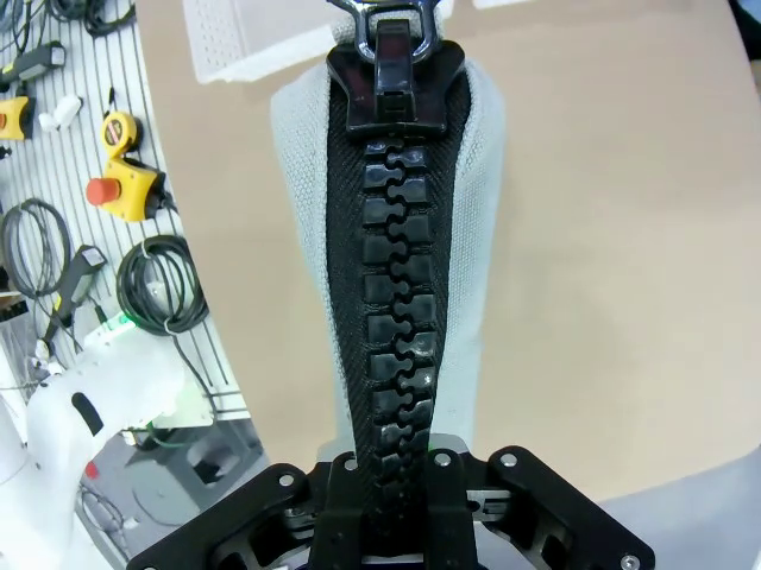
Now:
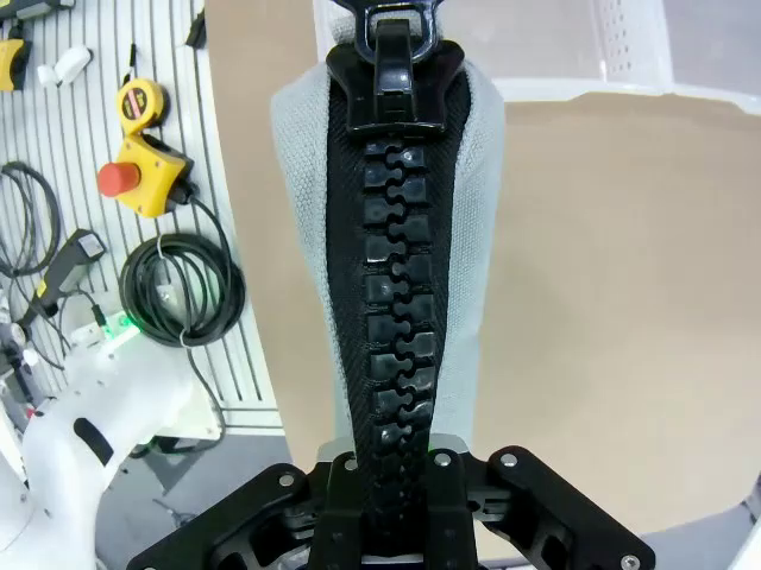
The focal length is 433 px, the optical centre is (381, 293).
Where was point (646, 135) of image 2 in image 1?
[501, 48]
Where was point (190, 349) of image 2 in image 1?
[176, 336]
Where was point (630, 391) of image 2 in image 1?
[562, 310]
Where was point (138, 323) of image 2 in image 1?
[133, 318]
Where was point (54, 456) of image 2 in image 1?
[47, 417]
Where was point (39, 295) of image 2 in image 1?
[56, 308]
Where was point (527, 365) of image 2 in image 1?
hidden
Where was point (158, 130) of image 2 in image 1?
[137, 153]
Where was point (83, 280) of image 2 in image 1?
[91, 290]
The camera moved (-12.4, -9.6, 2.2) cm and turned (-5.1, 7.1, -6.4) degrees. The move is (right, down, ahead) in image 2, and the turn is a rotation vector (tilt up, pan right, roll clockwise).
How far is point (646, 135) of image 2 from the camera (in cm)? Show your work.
Same point in image 1: (501, 48)
Lens distortion: too large to triangulate
Estimated depth ~ 28.2 cm
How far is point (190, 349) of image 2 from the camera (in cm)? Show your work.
Same point in image 1: (176, 336)
Lens distortion: too large to triangulate
Estimated depth ~ 52.2 cm
